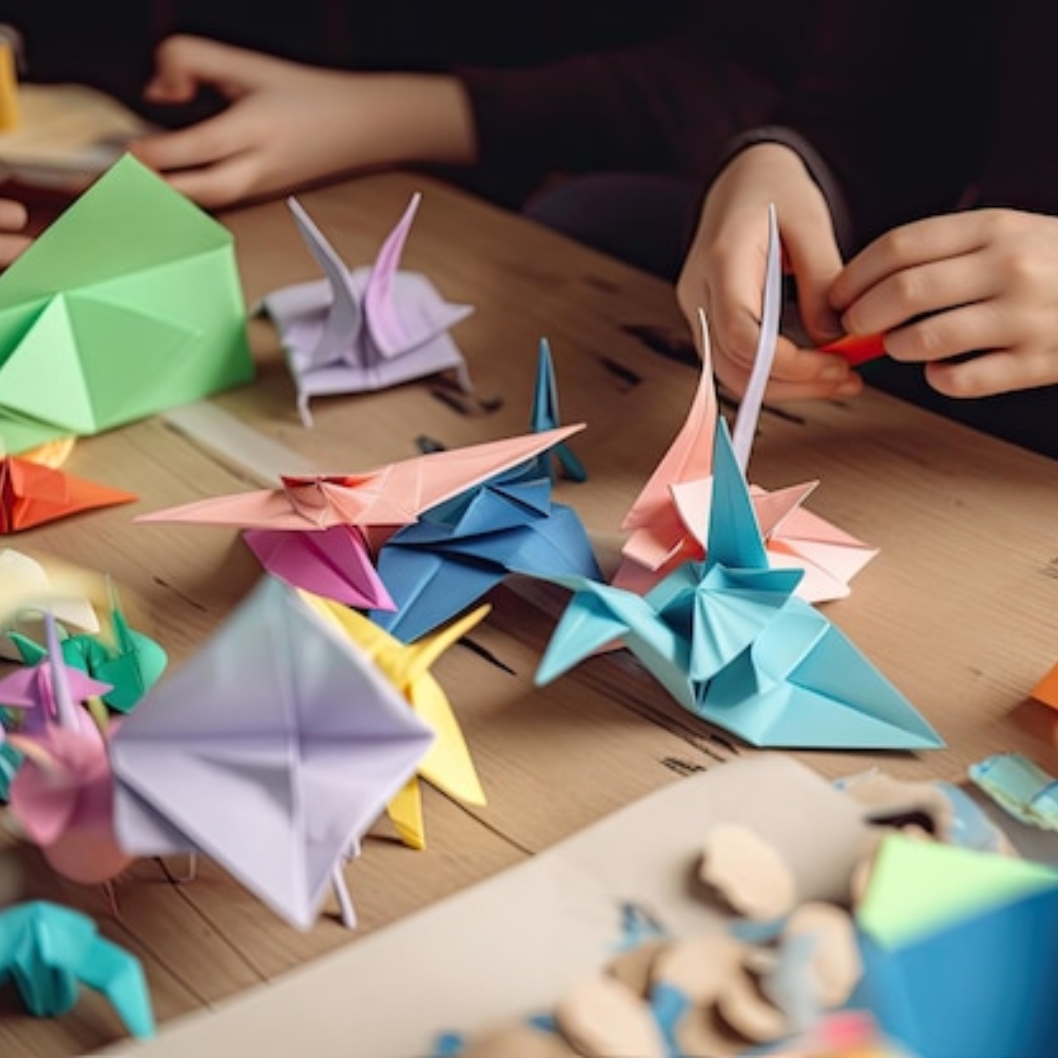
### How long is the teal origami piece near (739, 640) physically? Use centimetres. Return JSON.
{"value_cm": 12.3}

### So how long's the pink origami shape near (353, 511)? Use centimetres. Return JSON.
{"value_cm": 13.9}

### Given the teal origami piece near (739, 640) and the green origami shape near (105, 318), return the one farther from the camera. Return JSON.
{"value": "green origami shape"}

